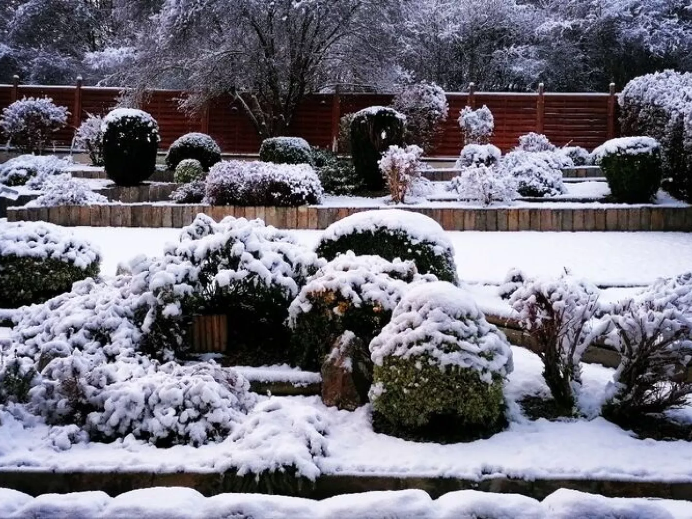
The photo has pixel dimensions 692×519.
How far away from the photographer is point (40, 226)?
20.8ft

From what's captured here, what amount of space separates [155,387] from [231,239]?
53.4 inches

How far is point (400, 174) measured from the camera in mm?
10921

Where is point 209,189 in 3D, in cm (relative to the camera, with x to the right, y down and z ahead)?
(-194, -100, 1092)

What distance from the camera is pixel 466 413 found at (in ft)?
12.8

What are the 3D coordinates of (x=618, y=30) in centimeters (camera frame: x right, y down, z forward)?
(791, -665, 2221)

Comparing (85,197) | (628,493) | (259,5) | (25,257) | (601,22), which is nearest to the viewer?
(628,493)

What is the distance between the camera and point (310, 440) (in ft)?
12.0

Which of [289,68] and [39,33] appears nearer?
[289,68]

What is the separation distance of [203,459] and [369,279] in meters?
1.61

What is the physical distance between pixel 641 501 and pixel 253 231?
11.1ft

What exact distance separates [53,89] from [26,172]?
6.39 m

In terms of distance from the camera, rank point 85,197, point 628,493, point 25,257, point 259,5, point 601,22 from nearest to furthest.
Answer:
point 628,493
point 25,257
point 85,197
point 259,5
point 601,22

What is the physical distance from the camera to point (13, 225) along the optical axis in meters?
6.46

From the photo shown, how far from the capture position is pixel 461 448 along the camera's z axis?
3796mm

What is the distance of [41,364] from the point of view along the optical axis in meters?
4.51

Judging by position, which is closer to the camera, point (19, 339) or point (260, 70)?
point (19, 339)

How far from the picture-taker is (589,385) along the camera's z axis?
4.68 metres

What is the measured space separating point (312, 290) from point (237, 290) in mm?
613

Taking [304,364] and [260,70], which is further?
[260,70]

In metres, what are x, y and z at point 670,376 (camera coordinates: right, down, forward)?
(1.73, 0.62, 4.07)

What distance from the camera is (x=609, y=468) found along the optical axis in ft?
11.7

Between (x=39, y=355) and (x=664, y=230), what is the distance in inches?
331
